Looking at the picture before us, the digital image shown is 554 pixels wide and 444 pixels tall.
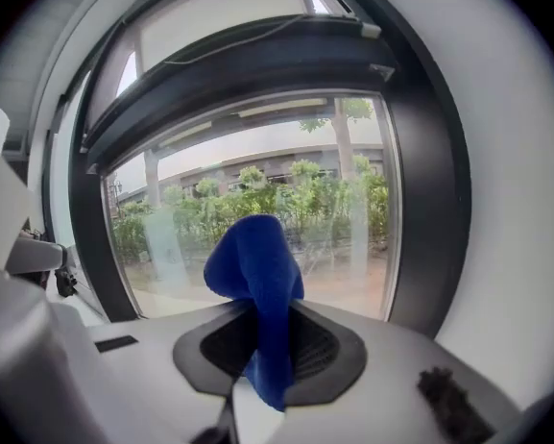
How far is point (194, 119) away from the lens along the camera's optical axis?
0.243m

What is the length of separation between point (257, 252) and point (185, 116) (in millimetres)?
317

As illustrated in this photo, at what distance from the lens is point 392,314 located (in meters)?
0.248

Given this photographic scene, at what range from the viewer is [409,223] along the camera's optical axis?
0.698 feet

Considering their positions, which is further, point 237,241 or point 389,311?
point 389,311

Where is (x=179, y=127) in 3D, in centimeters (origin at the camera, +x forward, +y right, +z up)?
(25.1, -21.4, 21.0)

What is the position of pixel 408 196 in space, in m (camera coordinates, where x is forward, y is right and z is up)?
(0.208, 0.237, 0.048)

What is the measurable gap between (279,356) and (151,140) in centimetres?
46.2

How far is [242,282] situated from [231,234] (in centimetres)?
3.7

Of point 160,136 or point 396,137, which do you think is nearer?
point 396,137

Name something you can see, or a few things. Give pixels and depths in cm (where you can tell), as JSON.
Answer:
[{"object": "window glass", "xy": [341, 220]}, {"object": "blue cloth", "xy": [252, 263], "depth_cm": 9.7}]

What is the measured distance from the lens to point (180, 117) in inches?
8.88

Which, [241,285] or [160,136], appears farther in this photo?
[160,136]

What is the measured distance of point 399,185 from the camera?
0.221m

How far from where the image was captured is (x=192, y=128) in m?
0.268

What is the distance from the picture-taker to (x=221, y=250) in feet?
0.354

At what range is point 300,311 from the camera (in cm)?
7.5

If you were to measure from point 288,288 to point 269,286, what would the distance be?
0.044 ft
